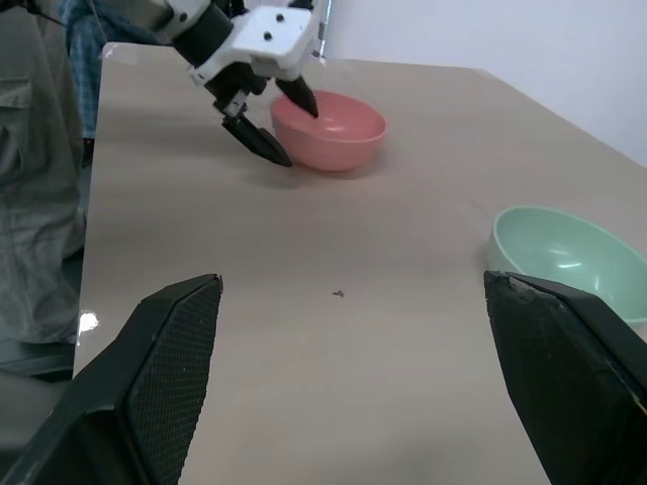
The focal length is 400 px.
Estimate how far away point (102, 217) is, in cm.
33.1
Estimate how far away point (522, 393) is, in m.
0.081
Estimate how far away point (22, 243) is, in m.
0.824
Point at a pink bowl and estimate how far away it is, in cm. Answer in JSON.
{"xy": [339, 125], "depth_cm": 49.2}
